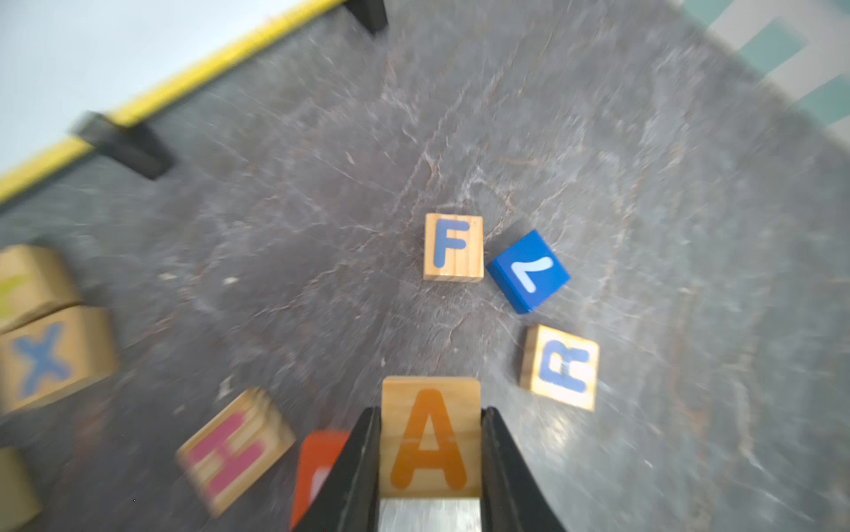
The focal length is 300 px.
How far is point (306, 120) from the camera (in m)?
0.17
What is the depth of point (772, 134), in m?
0.20
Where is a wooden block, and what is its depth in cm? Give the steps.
Pixel: (429, 407)
Opposite edges: (380, 437), (480, 437)
Size in the image = 480 − 380 = 100 px
Physical size ≈ 2.8 cm
Depth = focal length × physical size ÷ size in the image = 300 × 2.8 ÷ 100 = 8.4 cm
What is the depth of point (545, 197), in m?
0.17
